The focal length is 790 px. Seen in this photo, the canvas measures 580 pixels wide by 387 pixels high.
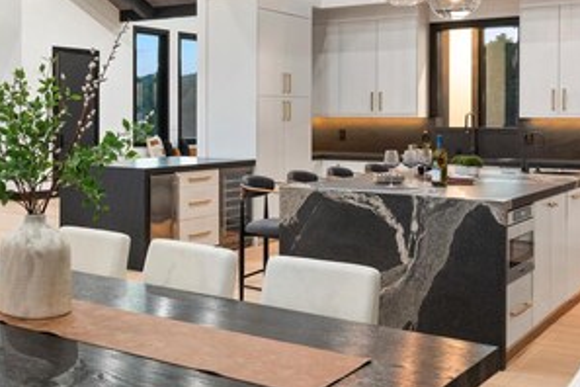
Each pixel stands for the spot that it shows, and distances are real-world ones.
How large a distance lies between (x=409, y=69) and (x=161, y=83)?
6.34m

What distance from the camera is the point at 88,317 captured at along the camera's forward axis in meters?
2.08

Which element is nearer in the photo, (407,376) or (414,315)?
(407,376)

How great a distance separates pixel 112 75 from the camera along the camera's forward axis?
12.4 m

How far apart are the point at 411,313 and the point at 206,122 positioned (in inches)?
156

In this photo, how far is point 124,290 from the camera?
243cm

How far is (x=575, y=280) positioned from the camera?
17.9 feet

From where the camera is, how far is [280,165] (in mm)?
7856

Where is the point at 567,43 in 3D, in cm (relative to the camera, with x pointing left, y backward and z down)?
(-253, -758, -139)

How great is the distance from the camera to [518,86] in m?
8.06

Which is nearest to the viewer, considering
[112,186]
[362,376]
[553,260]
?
[362,376]

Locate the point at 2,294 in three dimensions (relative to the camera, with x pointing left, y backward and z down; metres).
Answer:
(0.76, -2.06, 0.27)

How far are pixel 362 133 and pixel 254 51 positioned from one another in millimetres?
2096

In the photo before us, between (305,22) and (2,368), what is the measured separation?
6.84 meters

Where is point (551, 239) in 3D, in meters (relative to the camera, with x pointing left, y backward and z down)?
(-1.49, -4.86, 0.25)

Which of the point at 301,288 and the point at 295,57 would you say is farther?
the point at 295,57

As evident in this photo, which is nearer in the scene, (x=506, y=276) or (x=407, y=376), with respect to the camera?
(x=407, y=376)

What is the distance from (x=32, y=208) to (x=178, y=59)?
1205 centimetres

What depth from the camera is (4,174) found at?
1.89m

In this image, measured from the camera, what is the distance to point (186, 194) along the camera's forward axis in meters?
6.52

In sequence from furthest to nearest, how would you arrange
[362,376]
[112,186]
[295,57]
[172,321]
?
[295,57] → [112,186] → [172,321] → [362,376]

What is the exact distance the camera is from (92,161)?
197cm

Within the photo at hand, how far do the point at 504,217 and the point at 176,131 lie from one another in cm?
1022
